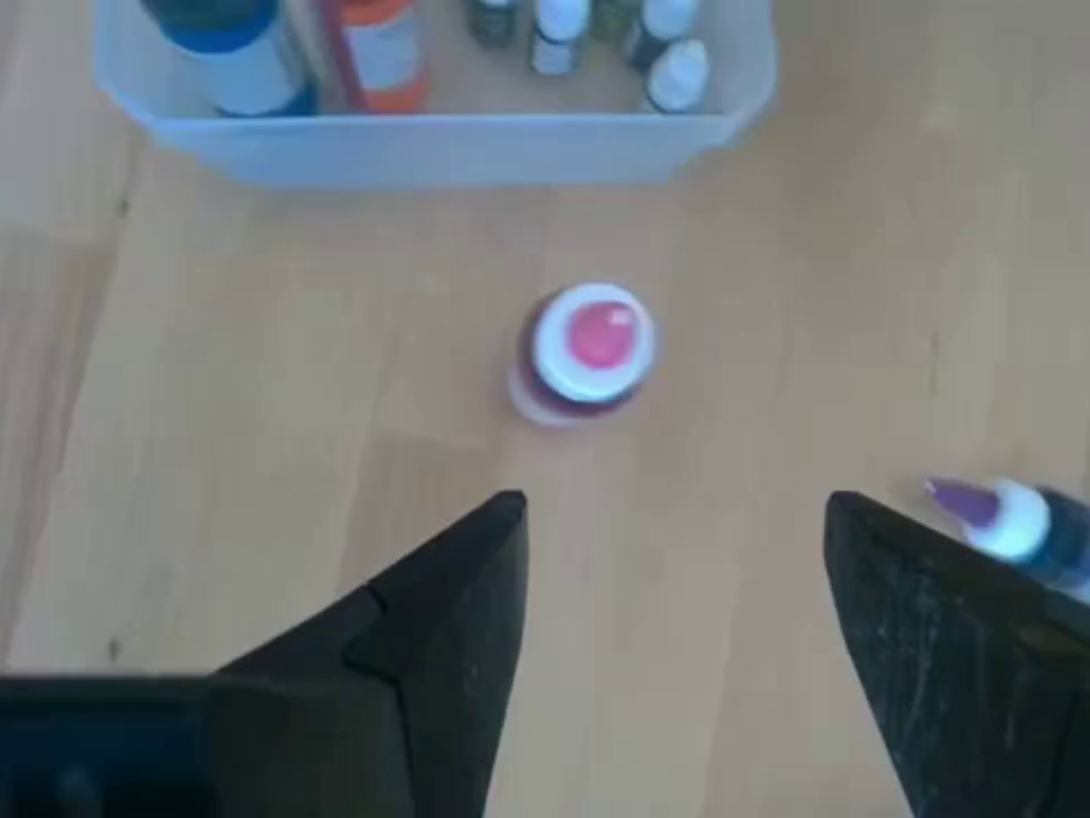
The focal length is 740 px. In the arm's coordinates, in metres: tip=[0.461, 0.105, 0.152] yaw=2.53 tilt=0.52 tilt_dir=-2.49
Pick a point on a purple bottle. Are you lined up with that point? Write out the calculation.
Purple bottle: at (1077, 546)
Spot straight below the gripper: (546, 518)
Offset right in the image ≈ 0.189 m
Offset up in the image ≈ -0.009 m
Image right, in the arm's axes = (cos(yaw), sin(yaw)) = (cos(2.53), sin(2.53)) = (-0.819, 0.574)
Image up, in the arm's axes = (-sin(yaw), cos(yaw)) = (-0.574, -0.819)
Move = offset right × image right + offset up × image up = 0.189 × (-0.819, 0.574) + (-0.009) × (-0.574, -0.819) = (-0.150, 0.116) m
Goal = tip + move = (0.461, 0.105) + (-0.150, 0.116) = (0.311, 0.221) m
Length of the move = √((-0.150)² + 0.116²) = 0.190 m
Lined up (within 0.02 m)? 0.190 ≥ 0.02, so no
